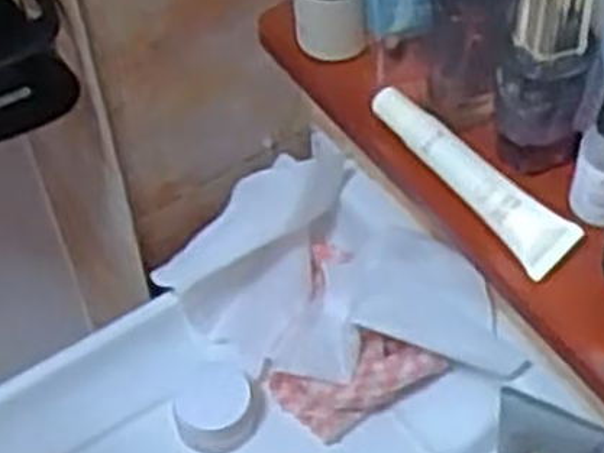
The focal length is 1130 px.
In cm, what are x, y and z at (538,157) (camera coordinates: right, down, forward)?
(10.8, -3.2, 51.8)

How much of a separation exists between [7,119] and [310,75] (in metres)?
0.210

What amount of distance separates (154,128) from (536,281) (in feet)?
1.084

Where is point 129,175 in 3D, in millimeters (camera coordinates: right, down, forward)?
(-117, -34, 763)

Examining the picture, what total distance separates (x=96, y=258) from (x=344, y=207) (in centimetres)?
29.1

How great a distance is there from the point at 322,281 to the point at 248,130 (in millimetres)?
119

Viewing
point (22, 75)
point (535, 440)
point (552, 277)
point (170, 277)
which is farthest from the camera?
point (170, 277)

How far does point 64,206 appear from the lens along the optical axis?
0.935 meters

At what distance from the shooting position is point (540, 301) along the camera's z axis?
1.637 feet

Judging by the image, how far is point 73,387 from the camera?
29.97 inches

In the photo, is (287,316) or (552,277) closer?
(552,277)

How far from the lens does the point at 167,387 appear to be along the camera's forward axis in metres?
0.770

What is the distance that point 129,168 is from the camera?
2.487ft

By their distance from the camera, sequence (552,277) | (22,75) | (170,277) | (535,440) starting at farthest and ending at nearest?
(170,277), (22,75), (535,440), (552,277)

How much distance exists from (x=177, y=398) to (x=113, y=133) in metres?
0.185

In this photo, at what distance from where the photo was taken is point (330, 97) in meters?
0.572

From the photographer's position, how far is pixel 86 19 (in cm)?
64.5

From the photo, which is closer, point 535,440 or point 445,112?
point 445,112

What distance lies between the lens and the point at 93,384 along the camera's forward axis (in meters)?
0.763

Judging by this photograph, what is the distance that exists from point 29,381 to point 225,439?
0.448ft

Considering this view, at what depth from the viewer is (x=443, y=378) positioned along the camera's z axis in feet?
2.499

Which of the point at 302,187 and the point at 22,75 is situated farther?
the point at 302,187

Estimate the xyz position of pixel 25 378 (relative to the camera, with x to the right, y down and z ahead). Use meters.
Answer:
(-0.185, 0.102, 0.750)
